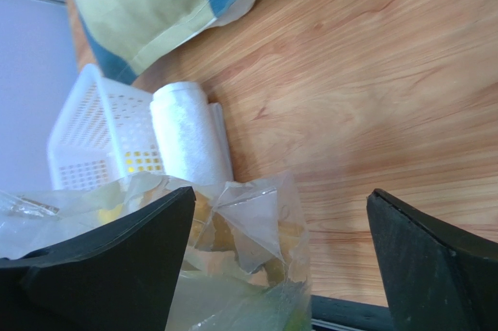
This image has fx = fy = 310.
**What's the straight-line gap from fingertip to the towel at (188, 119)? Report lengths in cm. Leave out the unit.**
24.6

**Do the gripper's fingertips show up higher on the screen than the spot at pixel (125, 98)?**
no

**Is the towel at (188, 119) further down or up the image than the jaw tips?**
up

